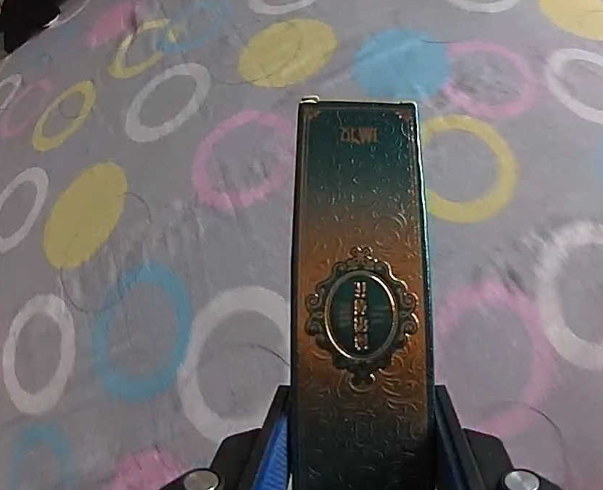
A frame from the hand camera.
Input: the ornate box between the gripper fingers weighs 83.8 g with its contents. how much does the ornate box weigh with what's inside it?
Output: it weighs 83.8 g with its contents.
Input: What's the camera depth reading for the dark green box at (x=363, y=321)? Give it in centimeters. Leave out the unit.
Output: 10.6
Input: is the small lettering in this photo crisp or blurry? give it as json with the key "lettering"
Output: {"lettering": "blurry"}
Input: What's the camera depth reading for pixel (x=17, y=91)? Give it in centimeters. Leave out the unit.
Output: 57.5
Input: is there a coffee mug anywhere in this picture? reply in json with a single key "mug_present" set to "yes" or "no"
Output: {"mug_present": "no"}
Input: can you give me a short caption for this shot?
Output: ornate box on patterned cloth
